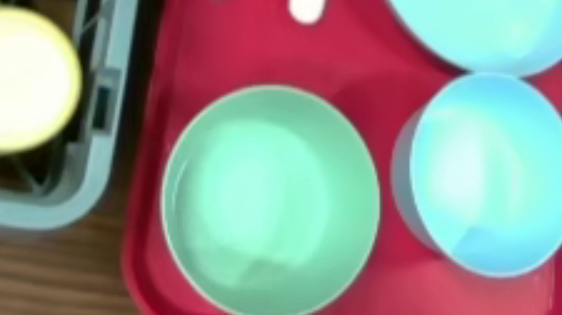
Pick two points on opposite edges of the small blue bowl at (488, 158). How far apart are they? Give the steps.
Real span ≈ 11.5 cm
Edges: (423, 108), (559, 244)
Apparent span = √((559 − 423)² + (244 − 108)²) = 192 px
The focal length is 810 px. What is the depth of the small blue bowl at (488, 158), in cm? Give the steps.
Depth = focal length × real span ÷ apparent span = 810 × 11.5 ÷ 192 = 48.5 cm
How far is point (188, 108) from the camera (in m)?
0.454
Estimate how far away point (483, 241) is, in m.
0.499
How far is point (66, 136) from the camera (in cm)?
38.2
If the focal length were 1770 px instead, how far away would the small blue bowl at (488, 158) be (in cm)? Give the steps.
Depth = focal length × real span ÷ apparent span = 1770 × 11.5 ÷ 192 = 106.0 cm
